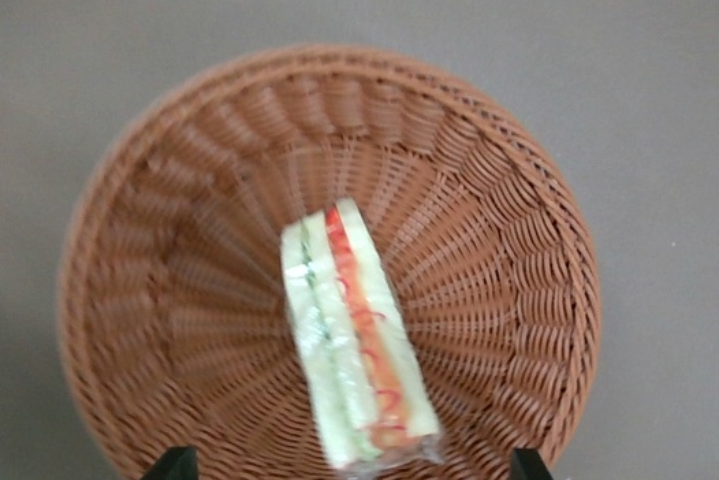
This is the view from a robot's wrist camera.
Q: The sandwich at 356,348: lateral and vertical shift needed to align the TCP? A rough figure will do.
A: Left: 6 millimeters, then up: 12 millimeters.
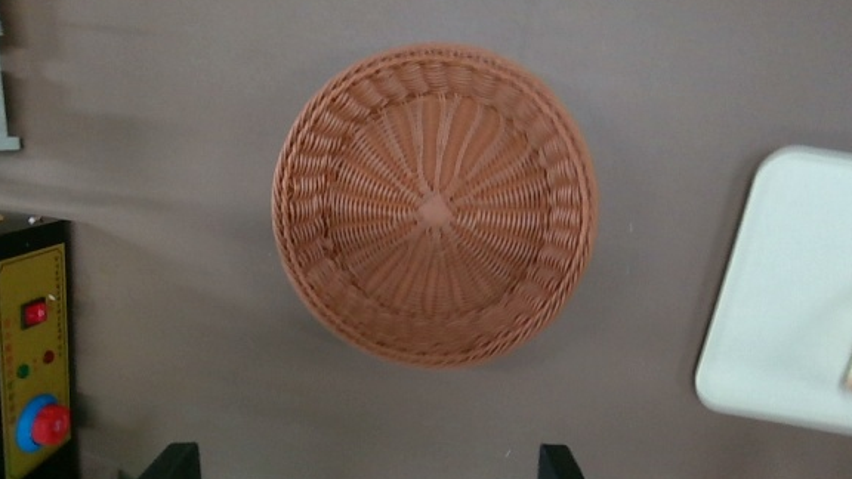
Q: The basket at 435,203: lateral and vertical shift needed to align the TCP?
A) right: 33 millimeters, then up: 49 millimeters
B) left: 33 millimeters, then down: 49 millimeters
C) left: 33 millimeters, then up: 49 millimeters
D) right: 33 millimeters, then down: 49 millimeters
A: A)
